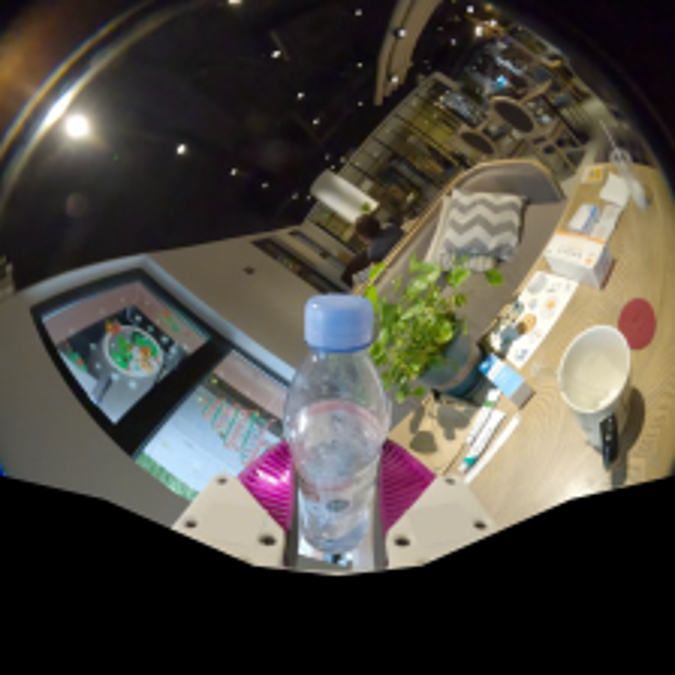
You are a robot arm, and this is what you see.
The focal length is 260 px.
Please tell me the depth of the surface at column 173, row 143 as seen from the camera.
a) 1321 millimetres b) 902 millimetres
a)
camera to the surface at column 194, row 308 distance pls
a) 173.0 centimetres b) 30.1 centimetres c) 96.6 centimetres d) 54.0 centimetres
a)
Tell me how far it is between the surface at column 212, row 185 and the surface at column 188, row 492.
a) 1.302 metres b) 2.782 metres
b)
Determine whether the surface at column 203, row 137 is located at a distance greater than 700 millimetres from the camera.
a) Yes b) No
a)
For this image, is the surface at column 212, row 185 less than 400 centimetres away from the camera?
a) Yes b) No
a)
